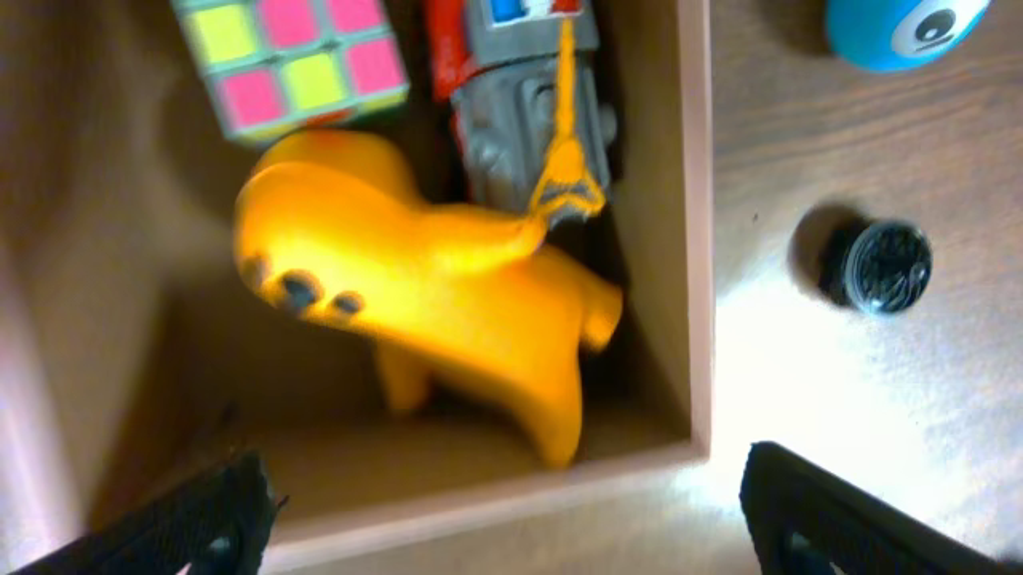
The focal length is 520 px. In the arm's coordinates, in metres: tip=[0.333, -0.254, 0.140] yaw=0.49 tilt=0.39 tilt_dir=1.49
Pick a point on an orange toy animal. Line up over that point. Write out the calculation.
Orange toy animal: pixel (438, 278)
Spot straight below the gripper: (459, 355)
Error right in the picture ≈ -0.006 m
Error up in the picture ≈ 0.026 m
Picture right, in the arm's axes = (cos(yaw), sin(yaw)) = (cos(0.49), sin(0.49)) = (0.882, 0.471)
Picture up, in the arm's axes = (-sin(yaw), cos(yaw)) = (-0.471, 0.882)
Move = error right * picture right + error up * picture up = -0.006 * (0.882, 0.471) + 0.026 * (-0.471, 0.882) = (-0.018, 0.020) m
Goal = tip + move = (0.333, -0.254) + (-0.018, 0.020) = (0.315, -0.234) m
Distance to move = sqrt((-0.018)^2 + 0.020^2) = 0.027 m
Lined up already (within 0.02 m)? 0.027 >= 0.02, so no
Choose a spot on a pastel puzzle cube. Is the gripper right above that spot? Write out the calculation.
Pastel puzzle cube: pixel (299, 64)
Spot straight below the gripper: (459, 355)
Error right in the picture ≈ -0.049 m
Error up in the picture ≈ 0.094 m
Picture right, in the arm's axes = (cos(yaw), sin(yaw)) = (cos(0.49), sin(0.49)) = (0.882, 0.471)
Picture up, in the arm's axes = (-sin(yaw), cos(yaw)) = (-0.471, 0.882)
Move = error right * picture right + error up * picture up = -0.049 * (0.882, 0.471) + 0.094 * (-0.471, 0.882) = (-0.087, 0.060) m
Goal = tip + move = (0.333, -0.254) + (-0.087, 0.060) = (0.246, -0.194) m
Distance to move = sqrt((-0.087)^2 + 0.060^2) = 0.106 m
Lined up (within 0.02 m)? 0.106 >= 0.02, so no
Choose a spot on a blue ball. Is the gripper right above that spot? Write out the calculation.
Blue ball: pixel (889, 34)
Spot straight below the gripper: (459, 355)
Error right in the picture ≈ 0.189 m
Error up in the picture ≈ 0.127 m
Picture right, in the arm's axes = (cos(yaw), sin(yaw)) = (cos(0.49), sin(0.49)) = (0.882, 0.471)
Picture up, in the arm's axes = (-sin(yaw), cos(yaw)) = (-0.471, 0.882)
Move = error right * picture right + error up * picture up = 0.189 * (0.882, 0.471) + 0.127 * (-0.471, 0.882) = (0.107, 0.201) m
Goal = tip + move = (0.333, -0.254) + (0.107, 0.201) = (0.440, -0.053) m
Distance to move = sqrt(0.107^2 + 0.201^2) = 0.228 m
Lined up (within 0.02 m)? 0.228 >= 0.02, so no
